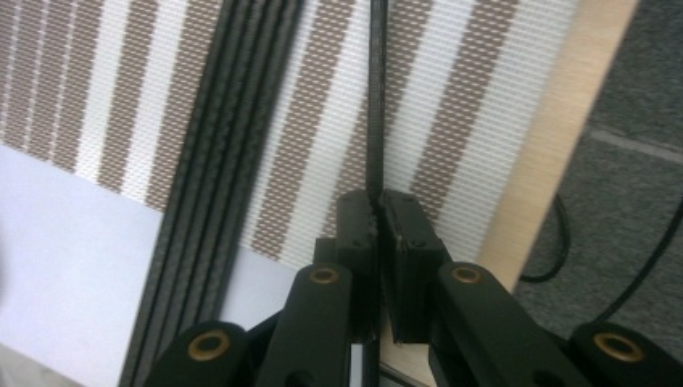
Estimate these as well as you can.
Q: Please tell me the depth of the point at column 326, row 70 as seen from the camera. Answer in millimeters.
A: 112 mm from the camera.
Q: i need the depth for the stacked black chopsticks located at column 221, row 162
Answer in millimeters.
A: I'd estimate 119 mm.
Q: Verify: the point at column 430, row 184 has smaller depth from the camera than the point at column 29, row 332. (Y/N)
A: Y
